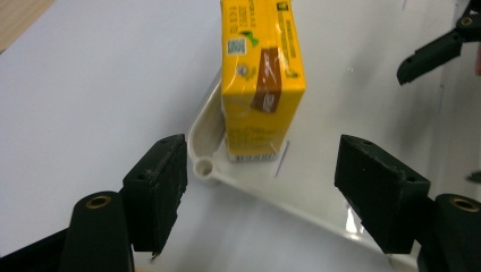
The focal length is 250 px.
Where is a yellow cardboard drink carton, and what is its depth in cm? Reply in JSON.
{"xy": [262, 70], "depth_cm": 11.9}
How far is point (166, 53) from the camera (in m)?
0.262
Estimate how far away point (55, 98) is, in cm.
23.7
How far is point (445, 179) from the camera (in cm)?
20.5
